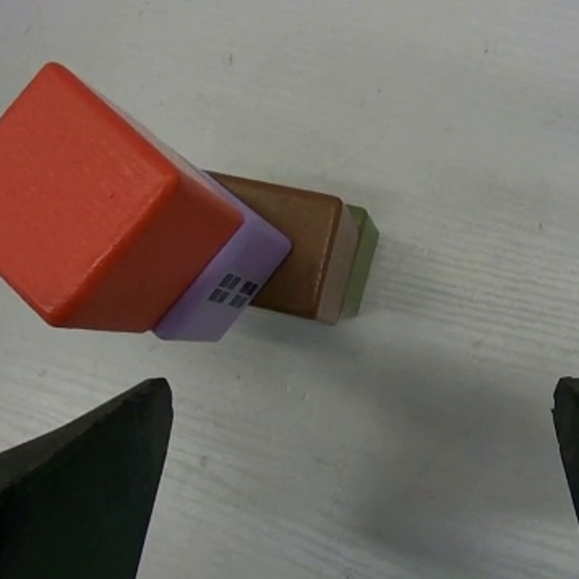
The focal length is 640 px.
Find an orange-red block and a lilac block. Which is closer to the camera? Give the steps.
Orange-red block: pixel (78, 211), depth ~ 9.1 cm
Lilac block: pixel (219, 294), depth ~ 12.8 cm
Depths: 9.1 < 12.8
Closer: orange-red block
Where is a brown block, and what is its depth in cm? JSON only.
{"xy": [305, 286], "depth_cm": 14.7}
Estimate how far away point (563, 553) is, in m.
0.190
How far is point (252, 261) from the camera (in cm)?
13.2
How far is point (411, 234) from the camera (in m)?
0.206
